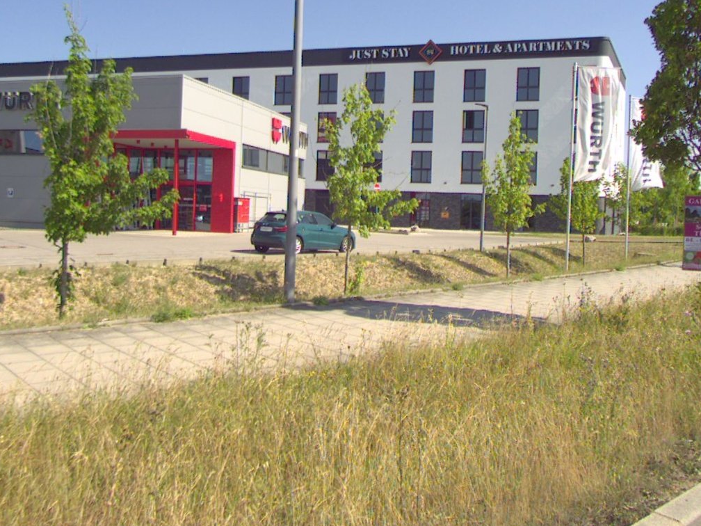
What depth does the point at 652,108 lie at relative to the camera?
27.9 feet

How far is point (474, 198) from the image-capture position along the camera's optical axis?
182ft

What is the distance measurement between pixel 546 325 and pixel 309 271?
12.2 m

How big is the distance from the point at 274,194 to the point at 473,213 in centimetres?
2115

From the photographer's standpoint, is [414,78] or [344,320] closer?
[344,320]

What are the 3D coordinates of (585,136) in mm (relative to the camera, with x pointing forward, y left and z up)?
(24579, -8235, 4322)

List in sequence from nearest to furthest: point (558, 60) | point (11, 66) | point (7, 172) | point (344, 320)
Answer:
1. point (344, 320)
2. point (7, 172)
3. point (558, 60)
4. point (11, 66)

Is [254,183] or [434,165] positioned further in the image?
[434,165]

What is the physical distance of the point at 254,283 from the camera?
18.0m

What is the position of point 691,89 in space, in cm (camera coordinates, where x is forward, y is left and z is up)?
(803, -389, 192)

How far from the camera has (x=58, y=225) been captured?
1116 cm

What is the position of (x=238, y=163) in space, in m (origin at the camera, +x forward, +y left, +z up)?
(34.83, 5.77, 4.92)

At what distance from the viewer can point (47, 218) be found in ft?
37.2

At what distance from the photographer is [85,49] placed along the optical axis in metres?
11.5

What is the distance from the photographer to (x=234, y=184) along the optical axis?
34.4 m

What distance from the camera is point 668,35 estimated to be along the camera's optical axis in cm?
850

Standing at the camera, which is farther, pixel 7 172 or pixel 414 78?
pixel 414 78

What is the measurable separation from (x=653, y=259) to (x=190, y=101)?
64.3 ft

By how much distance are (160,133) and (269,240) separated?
9822 millimetres

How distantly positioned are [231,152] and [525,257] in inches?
564

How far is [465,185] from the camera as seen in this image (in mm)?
55320

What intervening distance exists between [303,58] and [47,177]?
16.7 feet

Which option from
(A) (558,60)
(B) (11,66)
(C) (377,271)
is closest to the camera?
(C) (377,271)
